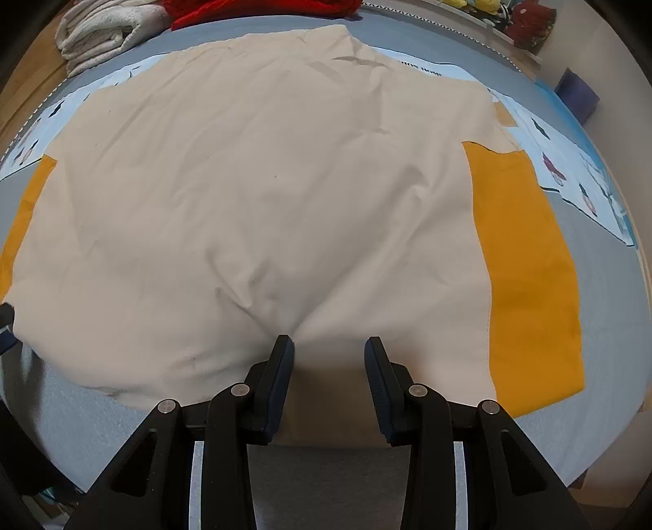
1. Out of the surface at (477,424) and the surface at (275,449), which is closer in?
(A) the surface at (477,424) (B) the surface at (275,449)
A
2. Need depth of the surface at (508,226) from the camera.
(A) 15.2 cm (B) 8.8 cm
A
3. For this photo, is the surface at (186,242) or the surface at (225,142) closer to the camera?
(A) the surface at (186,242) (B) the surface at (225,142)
A
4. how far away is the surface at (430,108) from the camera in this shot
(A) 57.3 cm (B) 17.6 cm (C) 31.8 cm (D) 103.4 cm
B
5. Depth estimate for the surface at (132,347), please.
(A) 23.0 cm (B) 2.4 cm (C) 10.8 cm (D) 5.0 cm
C
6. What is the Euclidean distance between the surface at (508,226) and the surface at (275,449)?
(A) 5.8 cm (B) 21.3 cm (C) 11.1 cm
B
